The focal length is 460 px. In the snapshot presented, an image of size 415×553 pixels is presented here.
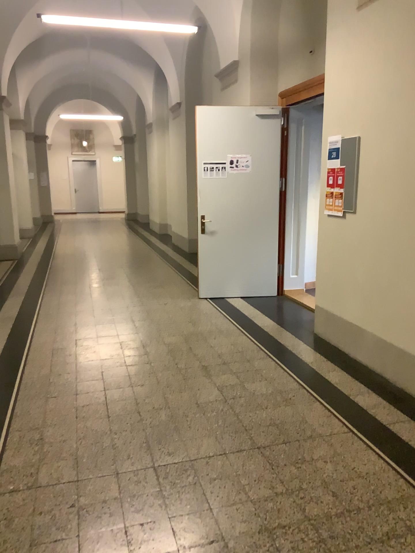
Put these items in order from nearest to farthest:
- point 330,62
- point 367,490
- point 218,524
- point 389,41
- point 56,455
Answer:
point 218,524, point 367,490, point 56,455, point 389,41, point 330,62

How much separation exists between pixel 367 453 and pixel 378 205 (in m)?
1.81

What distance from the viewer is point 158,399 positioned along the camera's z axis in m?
3.23

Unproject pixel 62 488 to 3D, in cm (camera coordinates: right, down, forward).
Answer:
(-72, 109, 230)

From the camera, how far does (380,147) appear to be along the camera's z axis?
3406mm

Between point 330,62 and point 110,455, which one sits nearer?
point 110,455

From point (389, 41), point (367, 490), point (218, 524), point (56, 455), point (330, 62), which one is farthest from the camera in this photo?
point (330, 62)

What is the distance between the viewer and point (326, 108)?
158 inches

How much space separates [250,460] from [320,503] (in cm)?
46

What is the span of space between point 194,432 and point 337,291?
197cm

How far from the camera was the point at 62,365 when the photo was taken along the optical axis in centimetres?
382

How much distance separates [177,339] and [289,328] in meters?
1.15

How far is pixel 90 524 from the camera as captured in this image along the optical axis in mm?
2062

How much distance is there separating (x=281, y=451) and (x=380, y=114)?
8.06ft

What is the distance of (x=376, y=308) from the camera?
3604mm

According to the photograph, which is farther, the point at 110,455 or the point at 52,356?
the point at 52,356

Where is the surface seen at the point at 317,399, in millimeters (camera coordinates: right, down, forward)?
(775, 902, 3207)

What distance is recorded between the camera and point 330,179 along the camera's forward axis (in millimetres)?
3955

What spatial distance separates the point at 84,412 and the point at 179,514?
45.7 inches

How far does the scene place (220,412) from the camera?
3.05m

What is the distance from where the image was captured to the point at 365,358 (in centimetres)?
378

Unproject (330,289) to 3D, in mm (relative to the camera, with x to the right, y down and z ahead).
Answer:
(1133, 174, 4199)

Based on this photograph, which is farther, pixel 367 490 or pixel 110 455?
pixel 110 455
